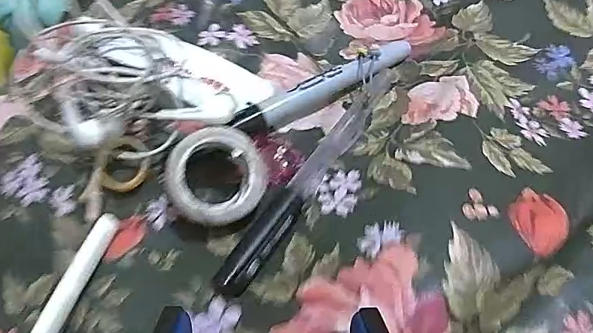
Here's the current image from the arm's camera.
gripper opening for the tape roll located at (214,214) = 3.9 centimeters
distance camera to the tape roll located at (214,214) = 17.7 centimeters
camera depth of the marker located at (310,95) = 20.7 centimeters
